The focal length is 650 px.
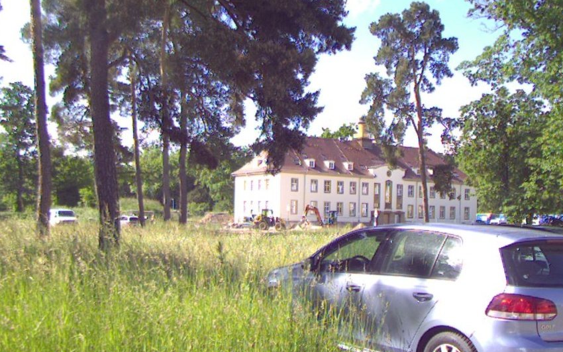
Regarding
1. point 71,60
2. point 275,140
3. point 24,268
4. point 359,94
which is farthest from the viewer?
point 359,94

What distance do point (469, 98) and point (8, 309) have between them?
266 feet

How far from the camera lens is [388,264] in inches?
233

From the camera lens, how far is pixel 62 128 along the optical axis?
56.5m

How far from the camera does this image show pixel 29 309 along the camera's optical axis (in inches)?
184

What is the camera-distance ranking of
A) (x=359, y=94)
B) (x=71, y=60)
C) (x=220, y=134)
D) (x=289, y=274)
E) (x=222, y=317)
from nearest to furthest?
1. (x=222, y=317)
2. (x=289, y=274)
3. (x=71, y=60)
4. (x=220, y=134)
5. (x=359, y=94)

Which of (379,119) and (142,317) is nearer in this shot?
(142,317)

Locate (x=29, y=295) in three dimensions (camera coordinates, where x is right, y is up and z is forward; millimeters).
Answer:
(-1868, -849, 4719)

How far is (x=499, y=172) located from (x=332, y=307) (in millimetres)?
78446

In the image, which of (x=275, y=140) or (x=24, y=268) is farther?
(x=275, y=140)

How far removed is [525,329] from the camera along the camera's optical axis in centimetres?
496

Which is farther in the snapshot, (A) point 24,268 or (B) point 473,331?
(B) point 473,331

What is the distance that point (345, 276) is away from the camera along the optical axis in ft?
20.4

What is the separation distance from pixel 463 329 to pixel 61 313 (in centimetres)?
315

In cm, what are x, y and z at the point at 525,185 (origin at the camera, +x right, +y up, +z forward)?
(2720, -114, 7383)

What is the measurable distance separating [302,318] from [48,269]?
2.14 metres

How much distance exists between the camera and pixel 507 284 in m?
4.98

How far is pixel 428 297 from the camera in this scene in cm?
546

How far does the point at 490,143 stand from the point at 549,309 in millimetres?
74923

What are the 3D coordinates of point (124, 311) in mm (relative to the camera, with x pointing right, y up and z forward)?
(-1302, -1080, 5319)

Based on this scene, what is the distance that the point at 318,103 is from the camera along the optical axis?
1111 cm

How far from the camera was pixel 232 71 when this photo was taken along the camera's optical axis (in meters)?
12.2

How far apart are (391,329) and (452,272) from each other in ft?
3.06
